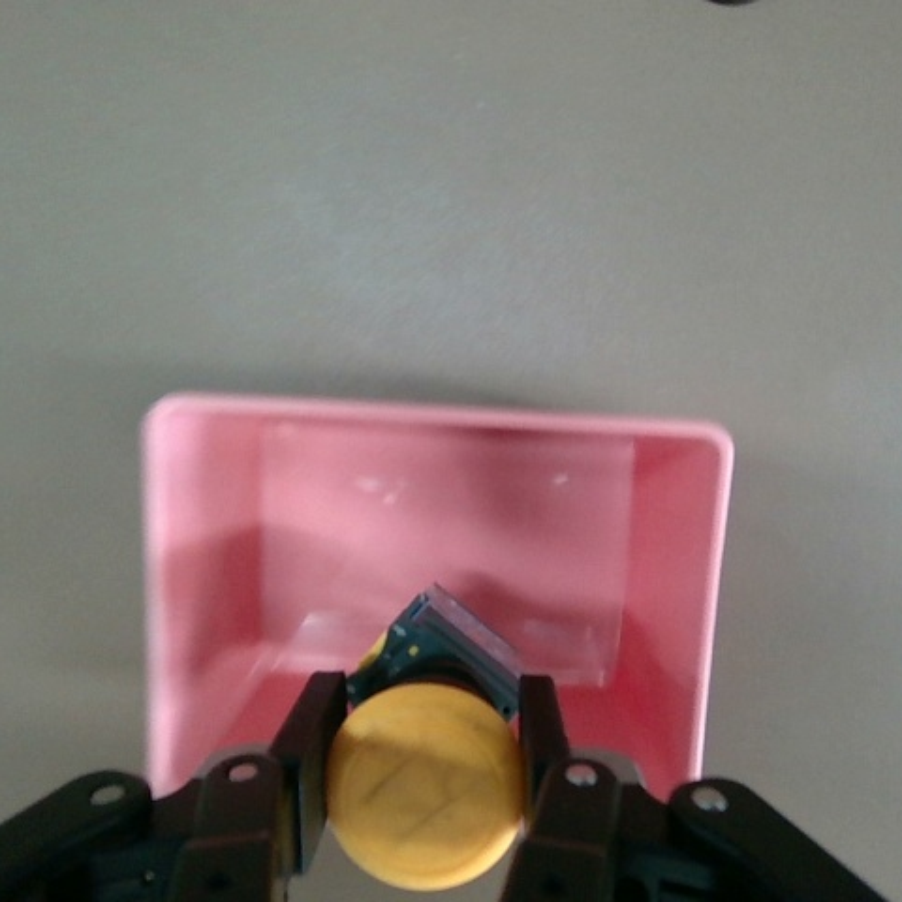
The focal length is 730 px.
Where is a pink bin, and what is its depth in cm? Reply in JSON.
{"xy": [301, 515], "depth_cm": 24.7}
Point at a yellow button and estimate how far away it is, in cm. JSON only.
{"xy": [423, 780], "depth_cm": 13.2}
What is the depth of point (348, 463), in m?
0.245
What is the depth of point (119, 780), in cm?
10.9
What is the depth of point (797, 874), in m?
0.093
